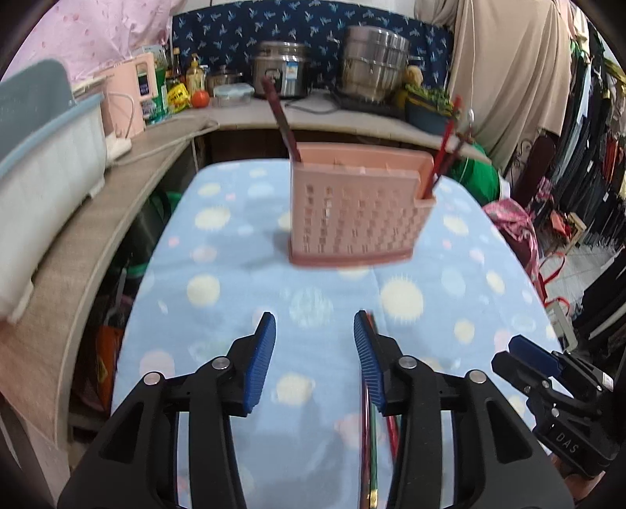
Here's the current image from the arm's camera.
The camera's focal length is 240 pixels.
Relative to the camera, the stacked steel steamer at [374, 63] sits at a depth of 64.6 cm.
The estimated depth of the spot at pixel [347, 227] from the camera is 27.8 cm.
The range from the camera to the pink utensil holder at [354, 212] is 26.0 cm.
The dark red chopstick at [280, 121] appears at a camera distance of 17.4 cm.
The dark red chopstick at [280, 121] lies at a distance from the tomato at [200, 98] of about 82.8 cm.
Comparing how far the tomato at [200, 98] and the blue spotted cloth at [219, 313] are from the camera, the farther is the tomato.
